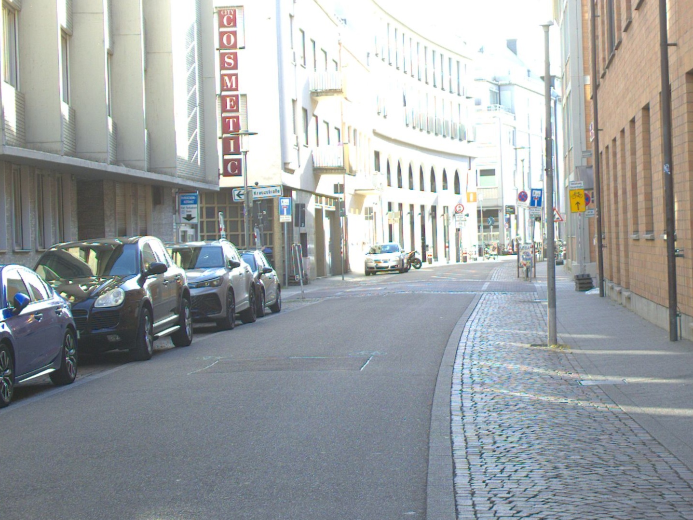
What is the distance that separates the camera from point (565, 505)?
9124mm

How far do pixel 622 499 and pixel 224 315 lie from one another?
2035 cm

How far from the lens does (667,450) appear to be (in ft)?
37.6

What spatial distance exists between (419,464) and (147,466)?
1775 mm

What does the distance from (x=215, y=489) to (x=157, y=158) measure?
90.3 feet

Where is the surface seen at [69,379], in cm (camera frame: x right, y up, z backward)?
(-314, -134, -1876)

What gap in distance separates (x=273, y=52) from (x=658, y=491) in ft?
163

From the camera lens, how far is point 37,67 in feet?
97.4

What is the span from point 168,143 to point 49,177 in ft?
34.6

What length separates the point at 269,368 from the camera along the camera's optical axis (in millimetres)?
19278

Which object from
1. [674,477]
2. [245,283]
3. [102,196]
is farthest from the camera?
[102,196]

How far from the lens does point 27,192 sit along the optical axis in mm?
28373

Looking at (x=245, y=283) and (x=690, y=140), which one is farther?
(x=245, y=283)

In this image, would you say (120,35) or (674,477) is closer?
(674,477)

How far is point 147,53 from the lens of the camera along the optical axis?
36.9 m

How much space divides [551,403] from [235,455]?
4253mm

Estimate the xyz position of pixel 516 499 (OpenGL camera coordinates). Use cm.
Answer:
(96, -135, -936)

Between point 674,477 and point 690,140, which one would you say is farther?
point 690,140

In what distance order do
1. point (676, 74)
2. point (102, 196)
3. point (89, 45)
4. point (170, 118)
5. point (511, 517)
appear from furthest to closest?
point (170, 118) → point (102, 196) → point (89, 45) → point (676, 74) → point (511, 517)

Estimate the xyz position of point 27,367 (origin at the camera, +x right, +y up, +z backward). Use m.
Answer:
(-3.17, -1.06, -16.52)

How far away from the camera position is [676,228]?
81.1 ft

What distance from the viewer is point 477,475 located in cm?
1032

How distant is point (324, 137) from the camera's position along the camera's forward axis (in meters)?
66.1
